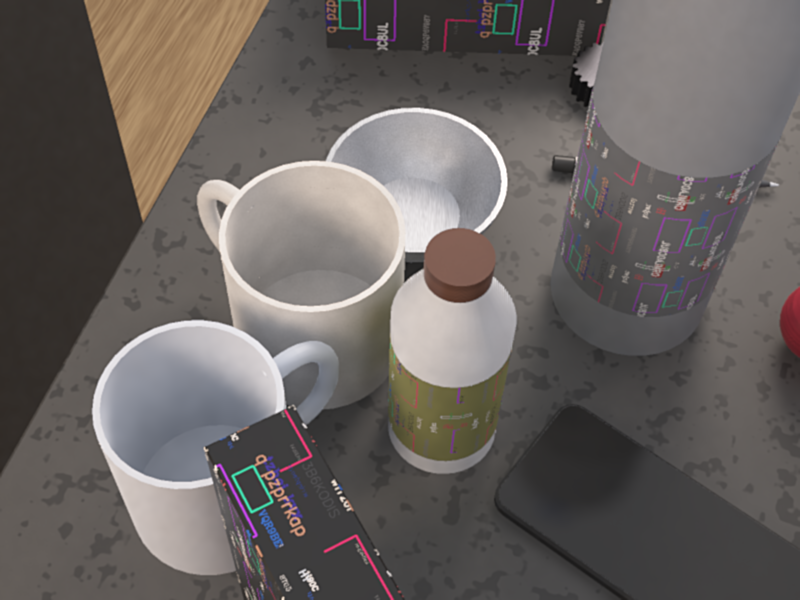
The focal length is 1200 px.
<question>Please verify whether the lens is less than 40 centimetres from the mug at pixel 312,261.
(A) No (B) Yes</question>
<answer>A</answer>
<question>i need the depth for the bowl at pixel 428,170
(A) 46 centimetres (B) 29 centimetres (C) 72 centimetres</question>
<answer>C</answer>
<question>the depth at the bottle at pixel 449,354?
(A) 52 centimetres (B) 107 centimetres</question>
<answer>A</answer>
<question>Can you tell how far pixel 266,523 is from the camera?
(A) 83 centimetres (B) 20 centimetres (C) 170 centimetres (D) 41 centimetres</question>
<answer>D</answer>
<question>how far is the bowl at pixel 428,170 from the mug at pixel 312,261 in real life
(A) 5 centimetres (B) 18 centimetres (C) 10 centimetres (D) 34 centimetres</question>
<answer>C</answer>
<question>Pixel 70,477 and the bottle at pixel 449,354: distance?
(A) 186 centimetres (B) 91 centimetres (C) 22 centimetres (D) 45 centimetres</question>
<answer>C</answer>
